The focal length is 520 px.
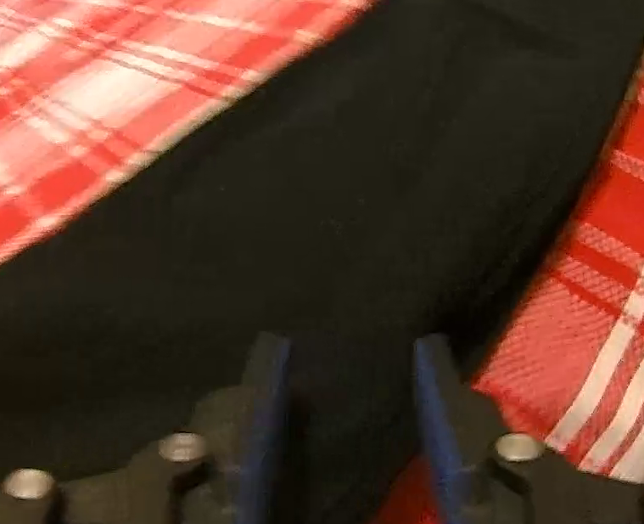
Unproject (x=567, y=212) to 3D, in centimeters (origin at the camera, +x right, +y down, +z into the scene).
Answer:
(8.4, -1.6, 16.5)

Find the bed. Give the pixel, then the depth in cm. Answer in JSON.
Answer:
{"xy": [40, 81], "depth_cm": 29.3}

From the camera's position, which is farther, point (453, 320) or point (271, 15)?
point (271, 15)

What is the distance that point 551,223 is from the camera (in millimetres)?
161

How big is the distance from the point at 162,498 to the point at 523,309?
4.80 inches

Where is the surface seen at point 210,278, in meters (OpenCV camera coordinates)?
(-0.035, 0.006, 0.161)

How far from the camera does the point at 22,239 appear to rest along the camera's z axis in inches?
7.75

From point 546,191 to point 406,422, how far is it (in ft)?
0.300

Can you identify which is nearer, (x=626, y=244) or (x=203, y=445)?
(x=203, y=445)

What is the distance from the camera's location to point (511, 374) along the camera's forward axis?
142 millimetres

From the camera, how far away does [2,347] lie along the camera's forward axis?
14.0 centimetres

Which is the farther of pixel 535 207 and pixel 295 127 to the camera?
pixel 295 127

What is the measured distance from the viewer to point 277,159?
19.2 cm

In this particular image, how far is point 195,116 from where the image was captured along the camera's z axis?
237 mm

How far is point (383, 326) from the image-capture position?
0.146m

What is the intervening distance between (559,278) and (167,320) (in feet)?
0.404

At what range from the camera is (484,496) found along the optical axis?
0.073 m

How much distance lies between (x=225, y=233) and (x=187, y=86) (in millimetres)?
123
